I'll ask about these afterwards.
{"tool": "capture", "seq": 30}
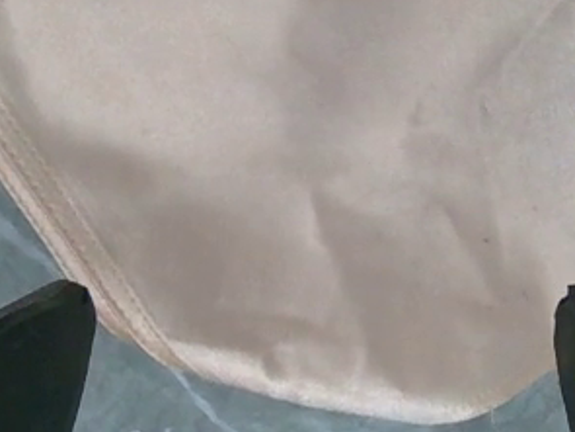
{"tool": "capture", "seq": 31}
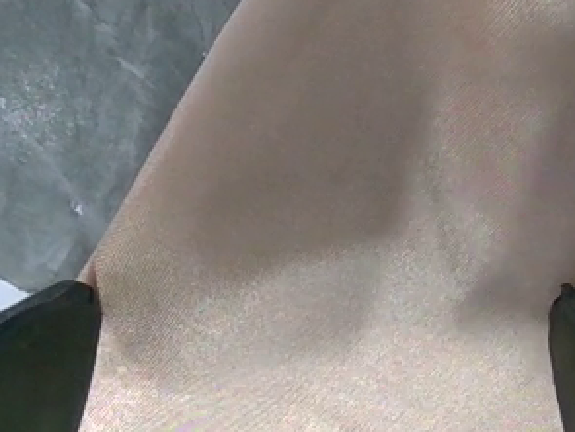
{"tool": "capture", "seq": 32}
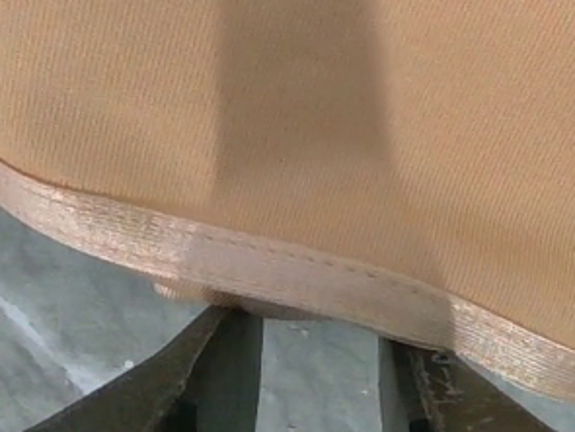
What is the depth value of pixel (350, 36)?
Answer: approx. 9.8 centimetres
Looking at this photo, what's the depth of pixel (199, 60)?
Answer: approx. 10.1 centimetres
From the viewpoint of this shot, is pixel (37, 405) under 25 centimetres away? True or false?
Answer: true
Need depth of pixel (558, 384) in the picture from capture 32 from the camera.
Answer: approx. 11.5 centimetres
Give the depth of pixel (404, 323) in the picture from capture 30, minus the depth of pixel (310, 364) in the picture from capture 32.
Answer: 11.1 centimetres
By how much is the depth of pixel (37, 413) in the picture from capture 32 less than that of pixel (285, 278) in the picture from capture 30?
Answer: 8.4 centimetres
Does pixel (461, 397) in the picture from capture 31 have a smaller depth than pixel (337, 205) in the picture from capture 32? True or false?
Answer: false
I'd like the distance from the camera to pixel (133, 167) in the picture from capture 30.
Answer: approx. 23.2 centimetres
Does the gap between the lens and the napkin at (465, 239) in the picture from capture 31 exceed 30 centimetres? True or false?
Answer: false
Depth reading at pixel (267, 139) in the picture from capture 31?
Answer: approx. 14.5 centimetres
